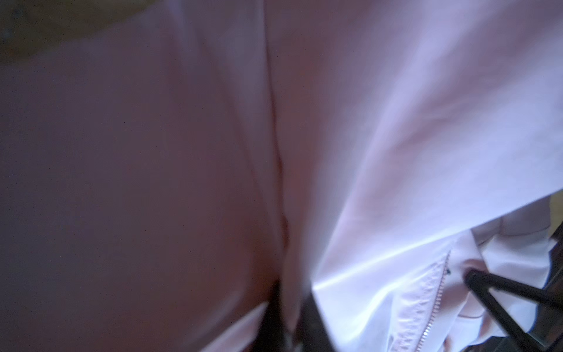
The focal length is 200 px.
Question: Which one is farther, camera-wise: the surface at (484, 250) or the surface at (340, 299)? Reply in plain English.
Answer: Comparing the surface at (340, 299) and the surface at (484, 250), the more distant object is the surface at (484, 250).

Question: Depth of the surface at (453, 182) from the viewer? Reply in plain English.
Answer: In this image, the depth of the surface at (453, 182) is roughly 7.9 cm.

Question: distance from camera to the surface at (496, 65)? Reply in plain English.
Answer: Looking through the camera, the surface at (496, 65) is about 6.5 cm away.

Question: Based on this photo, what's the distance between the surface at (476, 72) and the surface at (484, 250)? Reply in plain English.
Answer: Taking depth into account, the surface at (476, 72) and the surface at (484, 250) are 16.8 cm apart.

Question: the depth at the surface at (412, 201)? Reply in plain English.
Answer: Measured from the camera, the surface at (412, 201) is 8.1 cm away.

